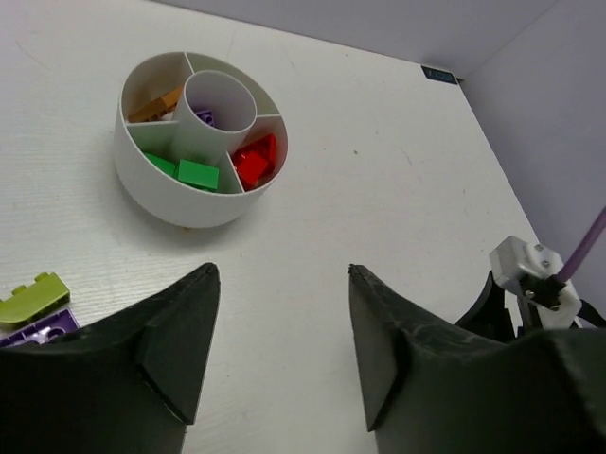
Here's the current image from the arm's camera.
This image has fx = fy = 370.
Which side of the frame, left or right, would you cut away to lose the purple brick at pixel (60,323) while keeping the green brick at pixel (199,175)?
left
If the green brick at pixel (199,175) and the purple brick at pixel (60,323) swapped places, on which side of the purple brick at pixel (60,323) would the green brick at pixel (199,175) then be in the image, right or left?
left
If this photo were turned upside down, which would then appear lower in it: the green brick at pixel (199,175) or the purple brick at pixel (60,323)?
the green brick
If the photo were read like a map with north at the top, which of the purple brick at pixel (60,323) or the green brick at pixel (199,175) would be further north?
the green brick
